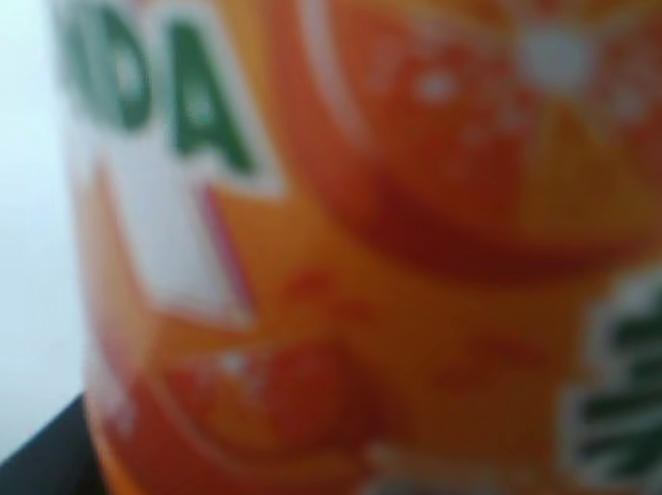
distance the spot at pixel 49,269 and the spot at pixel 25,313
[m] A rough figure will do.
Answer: Around 0.02 m.
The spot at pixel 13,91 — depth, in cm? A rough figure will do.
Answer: Close to 30 cm.
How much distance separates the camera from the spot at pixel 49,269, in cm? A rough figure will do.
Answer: 23 cm, roughly.
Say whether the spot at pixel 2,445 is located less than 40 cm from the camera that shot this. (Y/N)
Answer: Y
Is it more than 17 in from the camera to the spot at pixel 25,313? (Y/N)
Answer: N
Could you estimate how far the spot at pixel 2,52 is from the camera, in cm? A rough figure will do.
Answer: I'd estimate 33 cm.
